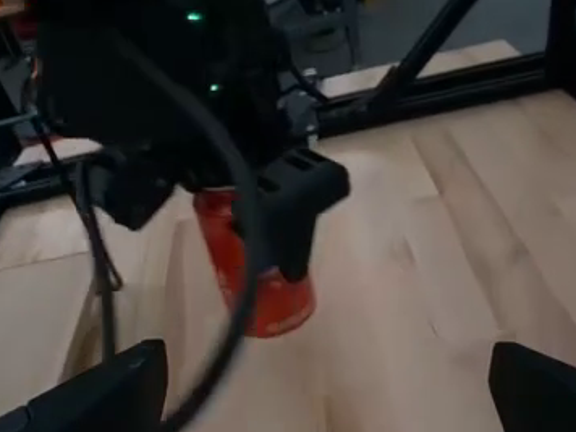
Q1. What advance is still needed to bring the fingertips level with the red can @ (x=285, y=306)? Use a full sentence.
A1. The forward offset of the red can @ (x=285, y=306) from the gripper's fingertips along the approach axis is 9.3 in.

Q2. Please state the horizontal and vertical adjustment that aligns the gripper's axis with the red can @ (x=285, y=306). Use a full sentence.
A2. It's 0.5 in left and 3.4 in down in the gripper's frame.

